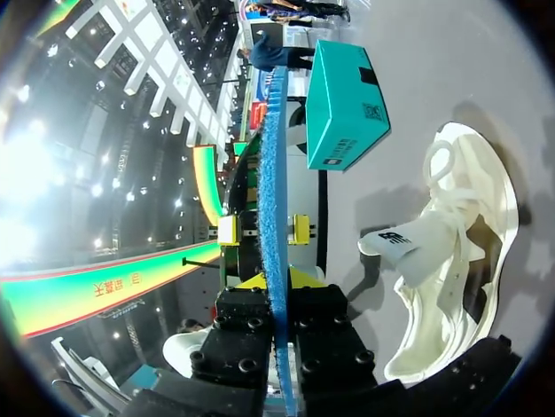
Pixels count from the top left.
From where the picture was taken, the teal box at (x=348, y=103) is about 0.33 metres away.
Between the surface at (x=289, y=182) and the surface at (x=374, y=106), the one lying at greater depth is the surface at (x=289, y=182).
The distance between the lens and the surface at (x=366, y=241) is 0.13 metres.
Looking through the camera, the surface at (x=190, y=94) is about 5.65 metres away.
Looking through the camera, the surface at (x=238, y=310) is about 0.07 metres away.
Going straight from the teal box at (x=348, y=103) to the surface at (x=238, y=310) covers 0.41 metres.
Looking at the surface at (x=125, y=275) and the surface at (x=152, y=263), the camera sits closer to the surface at (x=125, y=275).
